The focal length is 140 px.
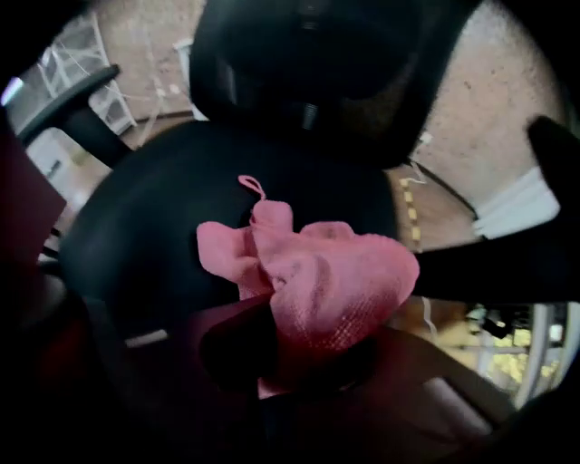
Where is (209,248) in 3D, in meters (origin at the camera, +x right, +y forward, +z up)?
(-0.076, 0.118, -0.020)

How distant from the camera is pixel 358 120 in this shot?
17.0 centimetres

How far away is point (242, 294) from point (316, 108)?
0.276m

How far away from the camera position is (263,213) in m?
0.129

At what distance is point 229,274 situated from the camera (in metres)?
0.113

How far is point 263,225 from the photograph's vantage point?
12.5 centimetres

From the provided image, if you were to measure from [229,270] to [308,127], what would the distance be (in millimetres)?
256

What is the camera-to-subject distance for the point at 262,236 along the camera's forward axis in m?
0.117

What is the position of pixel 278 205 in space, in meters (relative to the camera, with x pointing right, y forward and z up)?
(-0.011, 0.132, 0.022)

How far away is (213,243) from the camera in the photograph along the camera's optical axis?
0.119 metres

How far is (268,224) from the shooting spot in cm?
12.6

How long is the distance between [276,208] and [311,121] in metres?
0.188

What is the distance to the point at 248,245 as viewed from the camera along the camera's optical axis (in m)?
0.123
